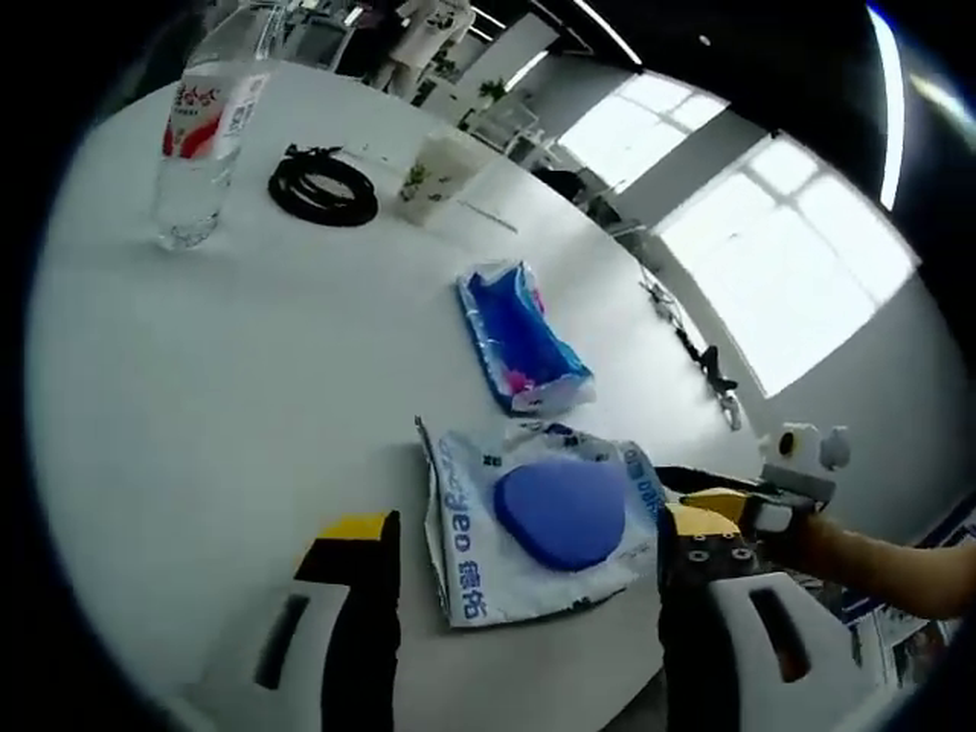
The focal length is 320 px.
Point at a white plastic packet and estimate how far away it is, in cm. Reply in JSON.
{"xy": [504, 572], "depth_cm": 14.5}
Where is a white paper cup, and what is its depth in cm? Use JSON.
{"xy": [439, 176], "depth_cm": 25.2}
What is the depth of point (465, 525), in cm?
14.0
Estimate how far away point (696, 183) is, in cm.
213.8
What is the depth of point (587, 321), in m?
0.446
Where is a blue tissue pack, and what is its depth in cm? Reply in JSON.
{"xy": [519, 333], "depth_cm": 26.6}
